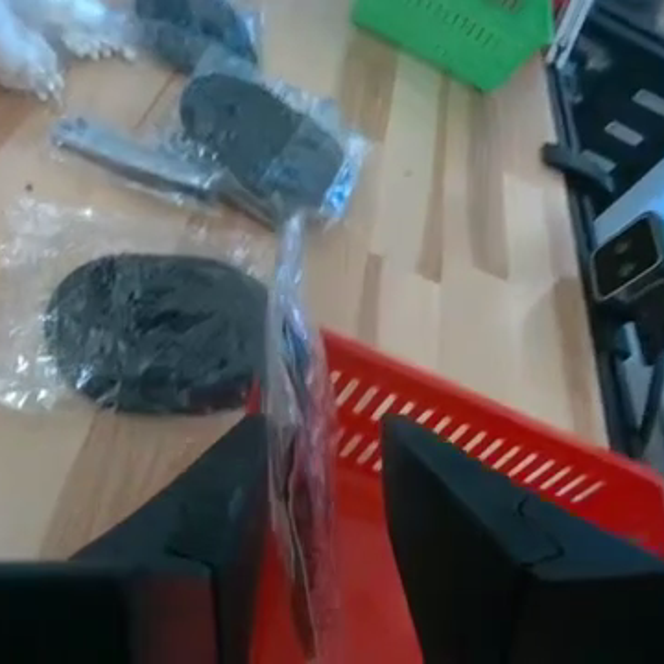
If the hand keeps moving straight where it points, how far until the fingertips are level with the black round packet @ (154, 316)? [cm]
Answer: Around 13 centimeters
what's the side-to-side gap from the fingers to the black round packet @ (154, 316)
[cm]
Answer: Left 6 centimeters
